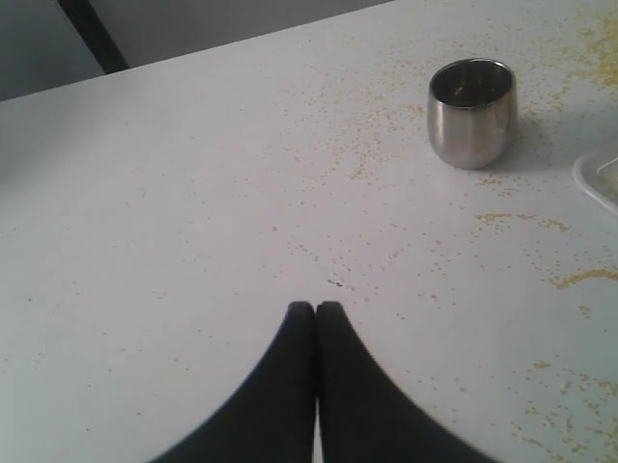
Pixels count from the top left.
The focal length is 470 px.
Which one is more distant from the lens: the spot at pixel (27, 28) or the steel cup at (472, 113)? the spot at pixel (27, 28)
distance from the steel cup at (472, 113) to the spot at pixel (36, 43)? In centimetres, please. approx. 102 centimetres
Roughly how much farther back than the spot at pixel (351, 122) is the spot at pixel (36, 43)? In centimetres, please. approx. 53 centimetres
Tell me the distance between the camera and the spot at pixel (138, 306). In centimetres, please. approx. 42 centimetres
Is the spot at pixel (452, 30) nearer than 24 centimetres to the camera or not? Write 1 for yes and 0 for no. 0
